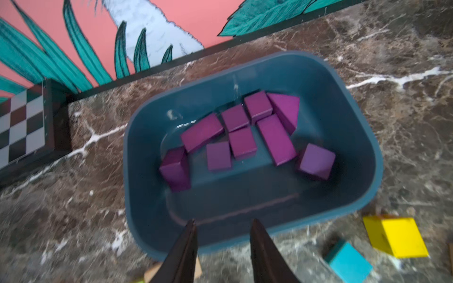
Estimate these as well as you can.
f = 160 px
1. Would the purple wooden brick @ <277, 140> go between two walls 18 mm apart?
no
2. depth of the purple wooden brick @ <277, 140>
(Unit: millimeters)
202 mm
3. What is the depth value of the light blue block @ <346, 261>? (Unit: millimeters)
160 mm
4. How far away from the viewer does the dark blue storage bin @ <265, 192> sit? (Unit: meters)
0.199 m
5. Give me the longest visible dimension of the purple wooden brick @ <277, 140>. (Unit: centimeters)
5.9 cm
